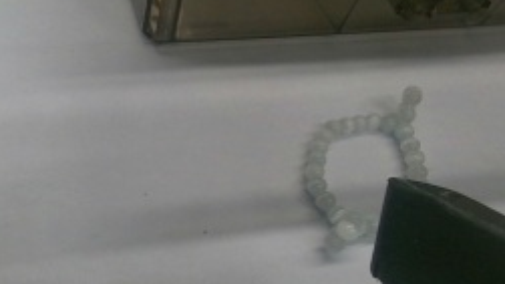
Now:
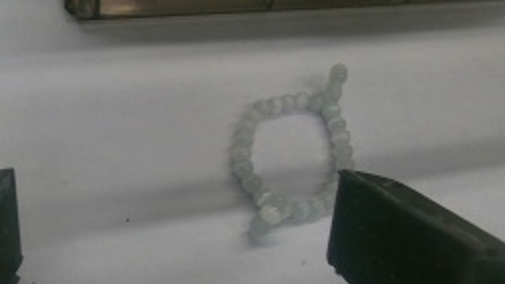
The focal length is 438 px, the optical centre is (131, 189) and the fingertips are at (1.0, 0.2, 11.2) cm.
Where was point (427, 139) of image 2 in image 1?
out of view
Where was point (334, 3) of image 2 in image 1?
[406, 25]
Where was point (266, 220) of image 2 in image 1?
[341, 237]
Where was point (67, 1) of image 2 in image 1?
[145, 25]
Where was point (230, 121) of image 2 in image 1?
[302, 141]
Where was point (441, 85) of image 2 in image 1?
out of view
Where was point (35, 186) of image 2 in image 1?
[99, 199]
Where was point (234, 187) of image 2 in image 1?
[307, 204]
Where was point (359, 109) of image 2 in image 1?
[434, 131]
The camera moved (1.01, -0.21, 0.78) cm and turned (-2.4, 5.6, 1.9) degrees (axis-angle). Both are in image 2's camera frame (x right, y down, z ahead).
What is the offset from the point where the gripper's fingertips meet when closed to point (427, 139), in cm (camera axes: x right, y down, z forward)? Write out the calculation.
Match in image 1: out of view, so can't triangulate
Estimated depth ≈ 15.5 cm
Right of the camera = (x − centre x) × depth / focal length = (427 − 131) × 15.5 / 438 = 10.5 cm
Down from the camera = (y − centre y) × depth / focal length = (139 − 189) × 15.5 / 438 = -1.8 cm
Offset = (right, down, depth) − fingertips = (10.5, -1.8, 15.5) − (1.0, 0.2, 11.2) = (9.5, -2.0, 4.3) cm
Would closing now pinch that exact spot? no
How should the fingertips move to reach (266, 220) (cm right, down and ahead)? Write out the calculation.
Match in image 1: (341, 237)
Lens distortion: small
With the camera's turn undone = (341, 237) rotated by (2.4, -5.6, -1.9) degrees = (291, 211)
Parallax in x = 291 − 266 = 25 px
Pixels from centre = 291 − 131 = 160 px
Depth = (focal length × move right − pixels from centre × move ahead) / parallax = (438 × 1.01 − 160 × 0.78) / 25 = (442.38 − 124.8) / 25 = 317.58 / 25 = 12.7 cm
Right of the camera = (x − centre x) × depth / focal length = (266 − 131) × 12.7 / 438 = 3.9 cm
Down from the camera = (y − centre y) × depth / focal length = (220 − 189) × 12.7 / 438 = 0.9 cm
Offset = (right, down, depth) − fingertips = (3.9, 0.9, 12.7) − (1.0, 0.2, 11.2) = (2.9, 0.7, 1.5) cm
Would closing now pinch that exact spot? maybe
